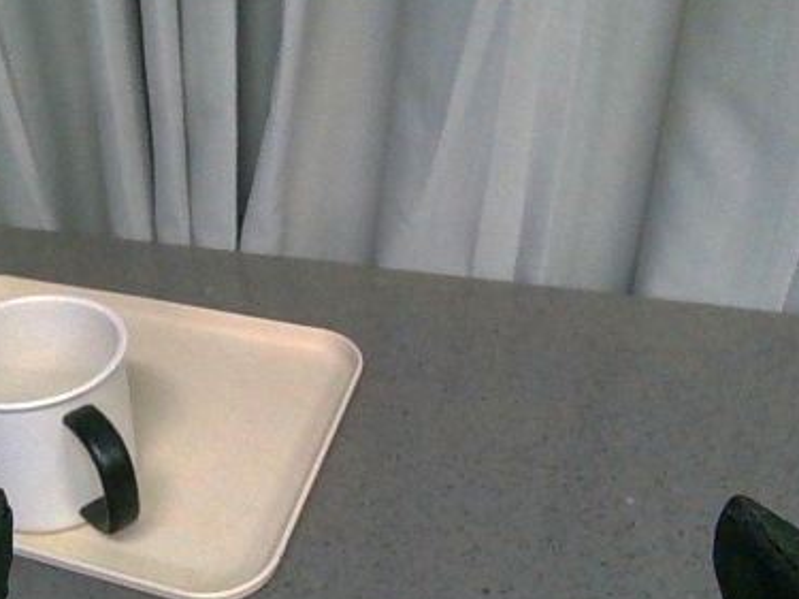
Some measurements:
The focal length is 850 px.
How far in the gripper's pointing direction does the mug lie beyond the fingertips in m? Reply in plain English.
I'd say 0.31 metres.
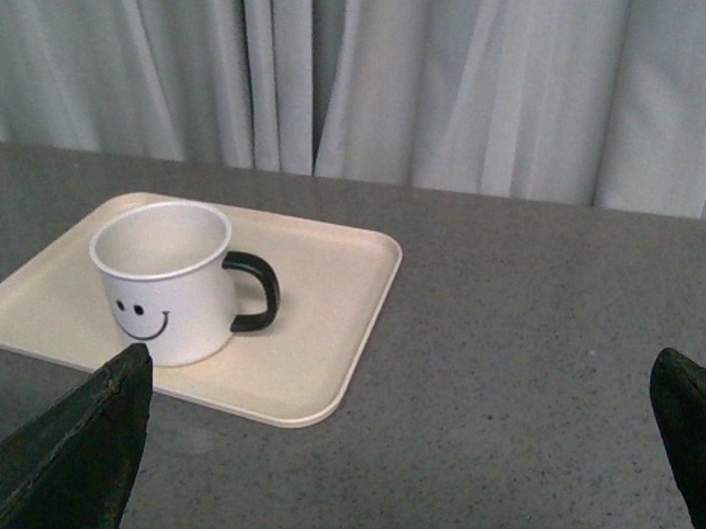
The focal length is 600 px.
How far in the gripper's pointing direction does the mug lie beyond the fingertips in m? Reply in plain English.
I'd say 0.31 metres.
